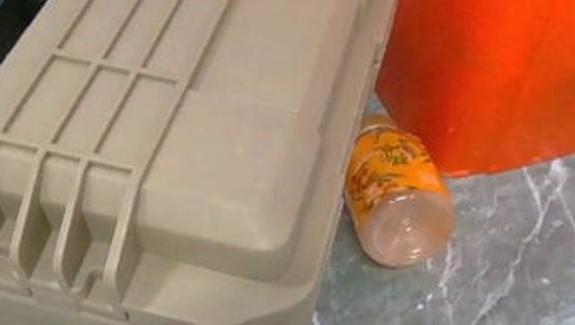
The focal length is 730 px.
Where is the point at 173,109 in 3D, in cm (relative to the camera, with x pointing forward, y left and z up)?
(27.5, 4.2, 1.9)

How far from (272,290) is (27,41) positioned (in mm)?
141

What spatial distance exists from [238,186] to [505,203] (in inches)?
13.19

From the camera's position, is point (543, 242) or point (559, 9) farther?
point (543, 242)

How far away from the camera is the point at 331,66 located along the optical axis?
0.312 metres

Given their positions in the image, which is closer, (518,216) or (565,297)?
(565,297)

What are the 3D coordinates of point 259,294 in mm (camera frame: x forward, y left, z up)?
(259, 10, -48)

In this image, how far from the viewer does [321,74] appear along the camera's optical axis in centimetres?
30.5

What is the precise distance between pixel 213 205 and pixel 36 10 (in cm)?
13.9

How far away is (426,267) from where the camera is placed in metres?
0.496

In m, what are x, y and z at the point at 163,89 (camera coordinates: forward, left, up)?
(0.285, 0.047, 0.027)

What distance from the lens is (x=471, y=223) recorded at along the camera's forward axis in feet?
1.717

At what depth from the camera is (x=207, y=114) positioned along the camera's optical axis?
10.94 inches

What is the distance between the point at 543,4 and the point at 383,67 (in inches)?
6.98

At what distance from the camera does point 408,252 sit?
0.466 meters

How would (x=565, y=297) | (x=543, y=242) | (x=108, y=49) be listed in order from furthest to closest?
1. (x=543, y=242)
2. (x=565, y=297)
3. (x=108, y=49)

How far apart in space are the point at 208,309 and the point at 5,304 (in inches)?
3.40

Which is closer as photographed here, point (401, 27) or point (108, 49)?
point (108, 49)

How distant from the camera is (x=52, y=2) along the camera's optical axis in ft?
1.036

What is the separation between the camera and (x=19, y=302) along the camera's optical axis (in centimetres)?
27.7

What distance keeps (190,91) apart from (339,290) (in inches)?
9.33

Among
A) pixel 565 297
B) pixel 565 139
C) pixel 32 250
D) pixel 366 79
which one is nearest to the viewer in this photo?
pixel 32 250

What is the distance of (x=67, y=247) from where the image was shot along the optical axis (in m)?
0.251
